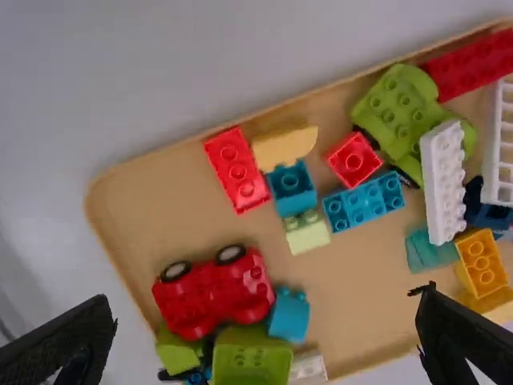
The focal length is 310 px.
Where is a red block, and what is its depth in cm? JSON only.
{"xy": [230, 156], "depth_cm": 24.7}
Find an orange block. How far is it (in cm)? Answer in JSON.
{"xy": [479, 268], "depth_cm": 27.6}
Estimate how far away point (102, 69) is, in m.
0.24
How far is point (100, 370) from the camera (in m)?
0.09
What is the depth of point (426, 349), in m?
0.09
